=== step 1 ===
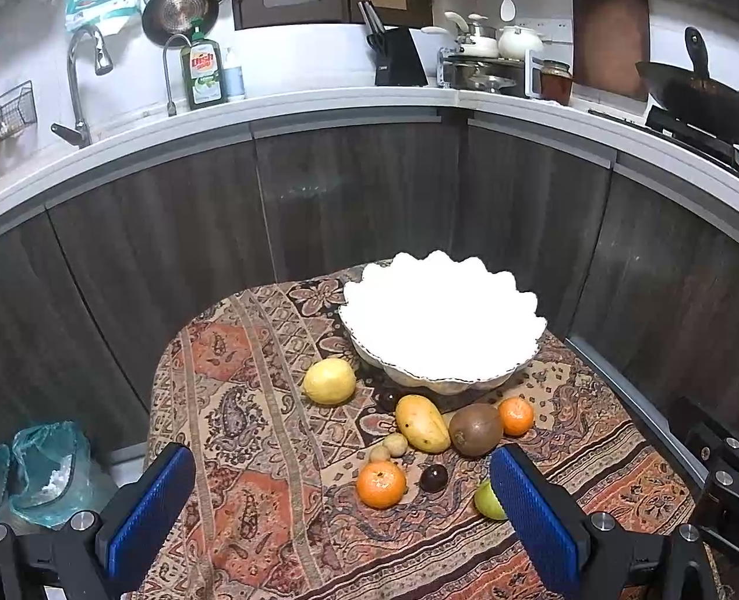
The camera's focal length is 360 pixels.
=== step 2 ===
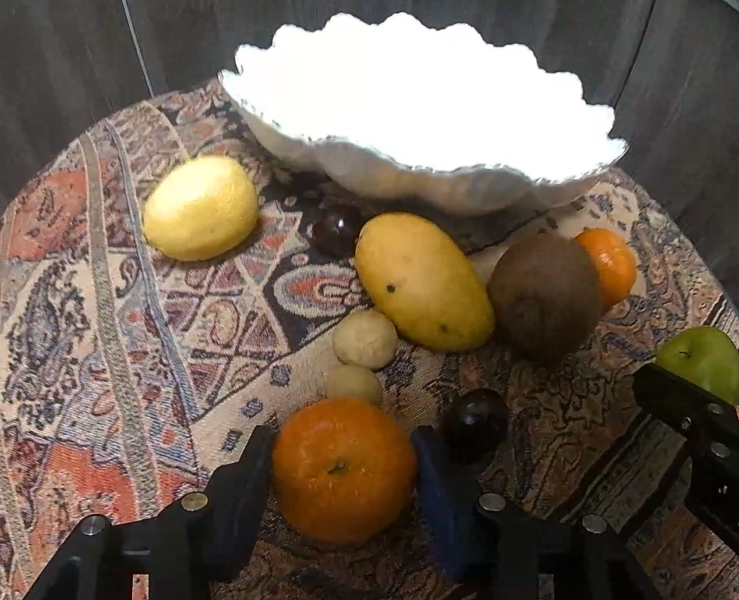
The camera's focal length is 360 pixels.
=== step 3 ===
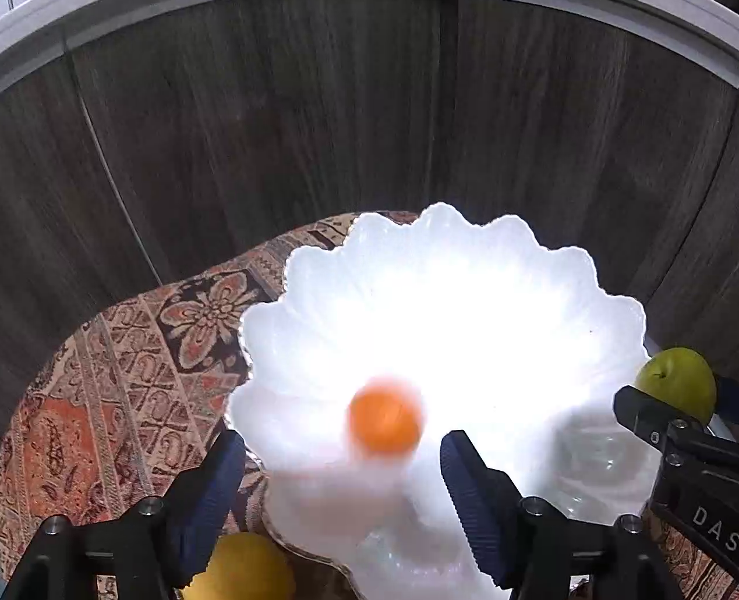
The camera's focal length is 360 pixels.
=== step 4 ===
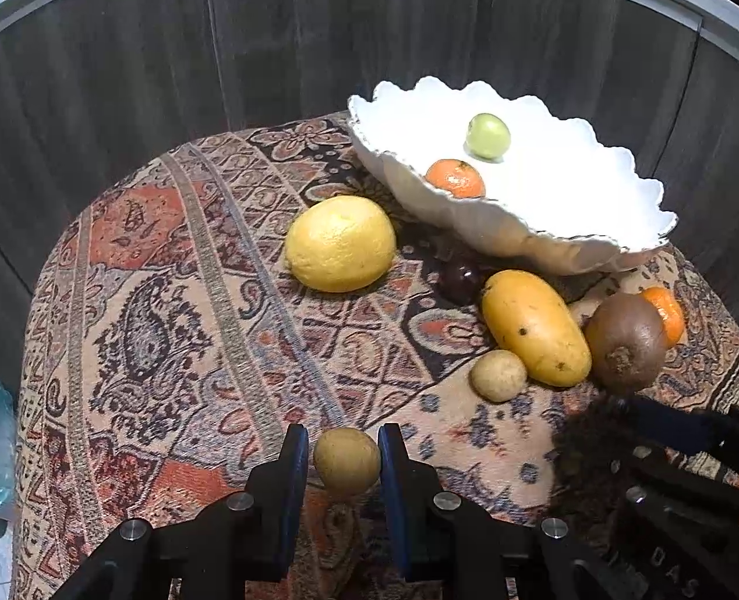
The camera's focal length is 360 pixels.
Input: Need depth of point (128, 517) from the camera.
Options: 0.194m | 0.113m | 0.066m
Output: 0.113m
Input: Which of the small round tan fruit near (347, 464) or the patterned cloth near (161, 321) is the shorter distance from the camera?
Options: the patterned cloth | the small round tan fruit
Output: the small round tan fruit
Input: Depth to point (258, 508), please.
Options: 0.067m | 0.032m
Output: 0.067m
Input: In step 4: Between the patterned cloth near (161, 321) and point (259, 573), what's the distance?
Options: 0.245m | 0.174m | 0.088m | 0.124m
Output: 0.174m
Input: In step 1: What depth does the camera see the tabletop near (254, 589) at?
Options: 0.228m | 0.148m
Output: 0.228m
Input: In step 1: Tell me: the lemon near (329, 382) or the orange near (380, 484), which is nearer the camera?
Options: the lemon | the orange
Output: the orange
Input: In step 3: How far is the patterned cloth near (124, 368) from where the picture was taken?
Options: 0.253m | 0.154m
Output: 0.253m
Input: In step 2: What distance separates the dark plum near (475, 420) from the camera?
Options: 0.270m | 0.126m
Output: 0.126m
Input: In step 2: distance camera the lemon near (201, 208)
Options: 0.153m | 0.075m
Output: 0.153m
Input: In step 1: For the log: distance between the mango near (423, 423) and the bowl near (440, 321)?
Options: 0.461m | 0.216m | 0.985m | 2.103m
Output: 0.216m
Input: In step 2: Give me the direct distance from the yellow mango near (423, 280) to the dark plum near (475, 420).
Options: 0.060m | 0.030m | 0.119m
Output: 0.060m
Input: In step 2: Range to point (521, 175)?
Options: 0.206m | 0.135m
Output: 0.135m
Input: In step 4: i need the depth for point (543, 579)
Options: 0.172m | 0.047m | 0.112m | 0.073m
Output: 0.047m
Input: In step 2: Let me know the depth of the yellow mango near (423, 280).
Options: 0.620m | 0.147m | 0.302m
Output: 0.147m
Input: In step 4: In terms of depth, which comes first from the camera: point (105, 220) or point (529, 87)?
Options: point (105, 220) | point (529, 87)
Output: point (105, 220)
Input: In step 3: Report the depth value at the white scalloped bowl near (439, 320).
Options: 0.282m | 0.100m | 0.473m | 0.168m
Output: 0.282m
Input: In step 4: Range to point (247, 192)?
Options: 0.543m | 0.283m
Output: 0.283m
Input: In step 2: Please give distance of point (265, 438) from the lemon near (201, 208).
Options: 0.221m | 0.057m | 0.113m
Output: 0.113m
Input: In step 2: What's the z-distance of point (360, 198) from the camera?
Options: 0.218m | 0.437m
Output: 0.218m
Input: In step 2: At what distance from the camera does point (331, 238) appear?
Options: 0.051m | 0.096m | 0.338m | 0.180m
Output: 0.180m
